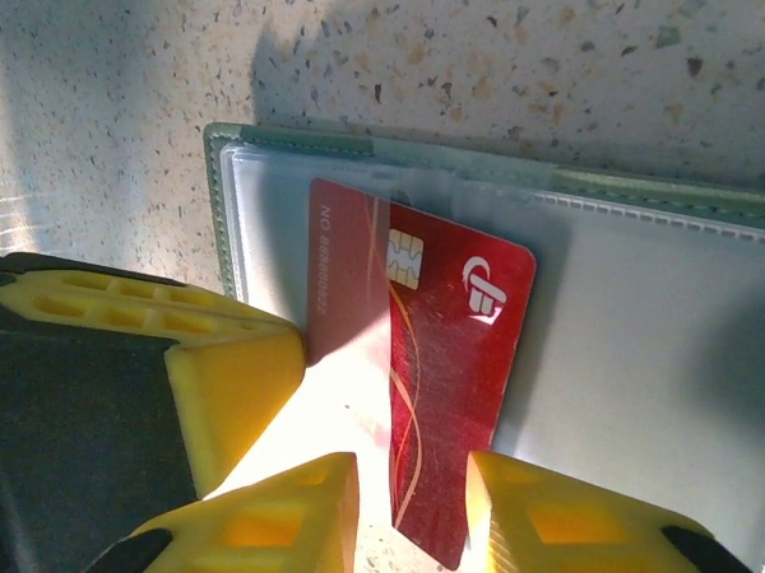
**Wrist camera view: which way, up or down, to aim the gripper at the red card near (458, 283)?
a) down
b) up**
b) up

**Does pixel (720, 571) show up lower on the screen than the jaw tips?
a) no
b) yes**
b) yes

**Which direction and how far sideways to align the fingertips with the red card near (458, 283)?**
0.9 centimetres right

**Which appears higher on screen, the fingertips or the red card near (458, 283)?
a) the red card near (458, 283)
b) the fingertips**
a) the red card near (458, 283)

